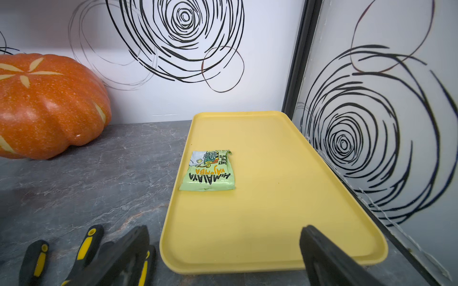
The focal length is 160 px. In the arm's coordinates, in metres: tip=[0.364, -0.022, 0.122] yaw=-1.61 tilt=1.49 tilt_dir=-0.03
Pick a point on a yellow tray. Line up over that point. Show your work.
Yellow tray: at (247, 262)
Going straight down, the gripper lands: below the image
Offset right in the image ≈ 0.023 m
Offset up in the image ≈ 0.034 m
Image right, in the arm's axes = (cos(yaw), sin(yaw)) = (cos(-1.61), sin(-1.61)) = (-0.039, -0.999)
Image up, in the arm's axes = (-sin(yaw), cos(yaw)) = (0.999, -0.039)
Move = offset right · image right + offset up · image up = 0.023 · (-0.039, -0.999) + 0.034 · (0.999, -0.039) = (0.033, -0.024) m
Target = tip + move = (0.364, -0.022) + (0.033, -0.024) = (0.397, -0.046) m
Distance to move = √(0.033² + (-0.024)²) = 0.041 m
Lined up to begin with (within 0.02 m)? 0.041 ≥ 0.02, so no
